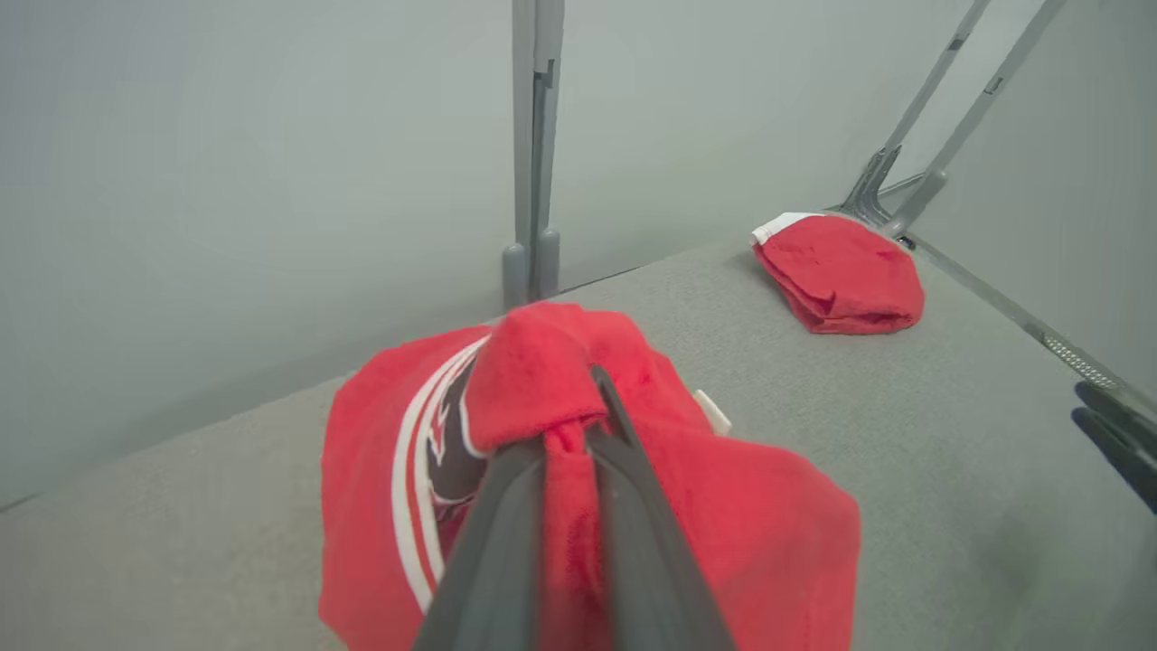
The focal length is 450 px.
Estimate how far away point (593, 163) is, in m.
0.696
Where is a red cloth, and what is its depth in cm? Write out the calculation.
Location: (841, 269)
Opposite edges: (812, 215), (874, 332)
Apparent size = √((874 - 812)² + (332 - 215)²) = 132 px
Real size ≈ 14.8 cm
Distance from the camera = focal length × real size / apparent size = 450 × 14.8 / 132 = 50.5 cm
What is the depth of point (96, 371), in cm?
48.6
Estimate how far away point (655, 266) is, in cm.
52.7
